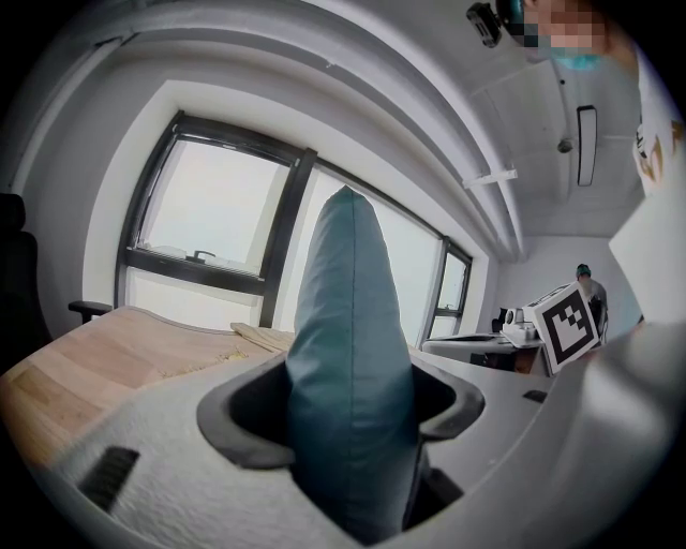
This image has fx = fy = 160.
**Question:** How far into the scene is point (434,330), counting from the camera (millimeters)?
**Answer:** The estimated depth of point (434,330) from the camera is 1894 mm.

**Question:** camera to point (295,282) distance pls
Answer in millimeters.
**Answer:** From the lens, point (295,282) is about 1030 mm away.

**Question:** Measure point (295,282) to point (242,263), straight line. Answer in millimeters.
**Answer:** Straight-line distance, point (295,282) to point (242,263): 346 mm.

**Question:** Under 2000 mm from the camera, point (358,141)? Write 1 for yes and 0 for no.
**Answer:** 1

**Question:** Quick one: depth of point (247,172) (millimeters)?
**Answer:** Seen from the camera, point (247,172) lies at a depth of 809 mm.

